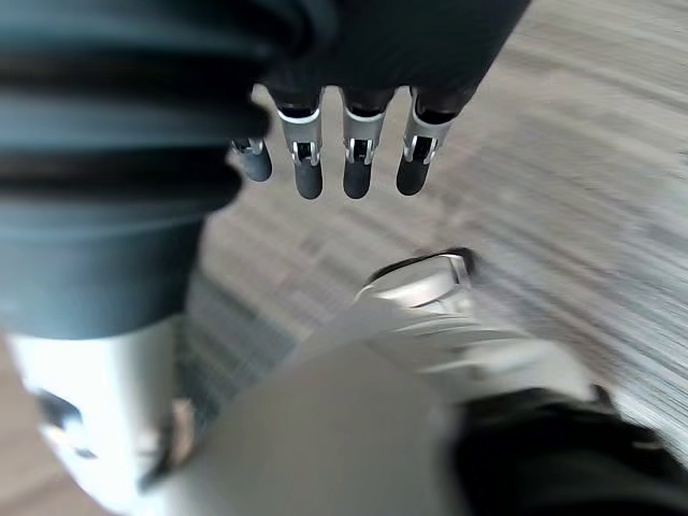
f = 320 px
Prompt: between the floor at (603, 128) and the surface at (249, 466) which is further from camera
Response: the floor at (603, 128)

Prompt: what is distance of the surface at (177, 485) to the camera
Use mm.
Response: 132 millimetres

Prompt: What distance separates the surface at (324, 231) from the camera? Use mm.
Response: 714 millimetres

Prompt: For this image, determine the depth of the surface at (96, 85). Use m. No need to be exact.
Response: 0.04 metres

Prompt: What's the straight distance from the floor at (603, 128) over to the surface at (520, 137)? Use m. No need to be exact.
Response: 0.13 metres

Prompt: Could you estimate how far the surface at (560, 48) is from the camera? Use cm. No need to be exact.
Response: 58 centimetres

